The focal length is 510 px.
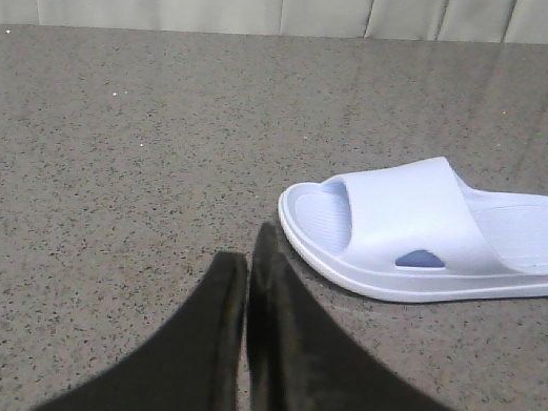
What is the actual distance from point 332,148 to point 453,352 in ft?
0.729

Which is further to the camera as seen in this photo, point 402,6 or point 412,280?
point 402,6

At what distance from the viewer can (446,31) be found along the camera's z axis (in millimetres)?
712

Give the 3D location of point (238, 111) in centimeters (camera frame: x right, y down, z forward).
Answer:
(-3.7, -9.7, 52.6)

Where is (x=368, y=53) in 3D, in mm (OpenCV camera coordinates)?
(123, -198, 665)

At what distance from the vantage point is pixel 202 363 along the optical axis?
2.72 inches

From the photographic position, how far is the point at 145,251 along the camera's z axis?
0.367m

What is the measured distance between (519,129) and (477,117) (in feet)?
0.138

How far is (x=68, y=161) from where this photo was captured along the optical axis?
442 mm

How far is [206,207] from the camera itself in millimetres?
408

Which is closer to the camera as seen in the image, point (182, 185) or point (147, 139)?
point (182, 185)

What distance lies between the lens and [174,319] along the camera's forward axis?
0.084 m

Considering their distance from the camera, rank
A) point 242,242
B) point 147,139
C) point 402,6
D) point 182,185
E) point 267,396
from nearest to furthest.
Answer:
point 267,396 → point 242,242 → point 182,185 → point 147,139 → point 402,6

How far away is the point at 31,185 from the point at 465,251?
32.9cm

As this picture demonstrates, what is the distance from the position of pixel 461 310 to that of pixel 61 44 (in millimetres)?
543

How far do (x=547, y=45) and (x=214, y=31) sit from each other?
1.523 feet

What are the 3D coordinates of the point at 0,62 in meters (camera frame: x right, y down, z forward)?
(-0.313, -0.163, 0.575)

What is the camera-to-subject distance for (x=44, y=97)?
522 mm

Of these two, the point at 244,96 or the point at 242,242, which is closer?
the point at 242,242

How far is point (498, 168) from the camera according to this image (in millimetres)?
479

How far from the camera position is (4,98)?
0.515 m

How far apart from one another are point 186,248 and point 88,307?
7.7 cm

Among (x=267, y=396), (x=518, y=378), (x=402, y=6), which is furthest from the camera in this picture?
(x=402, y=6)
